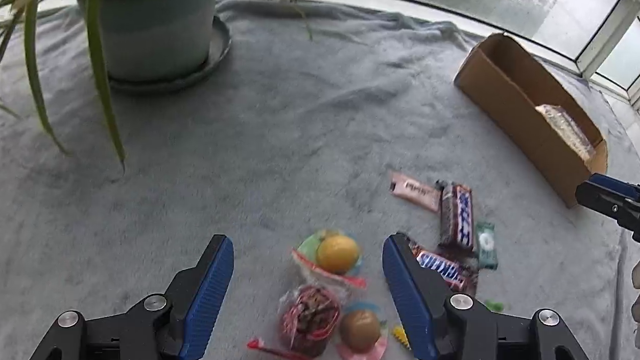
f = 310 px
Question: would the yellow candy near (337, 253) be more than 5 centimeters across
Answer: No

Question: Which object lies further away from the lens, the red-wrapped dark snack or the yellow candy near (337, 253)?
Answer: The yellow candy

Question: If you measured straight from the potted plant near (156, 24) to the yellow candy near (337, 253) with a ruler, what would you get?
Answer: 21.4 centimeters

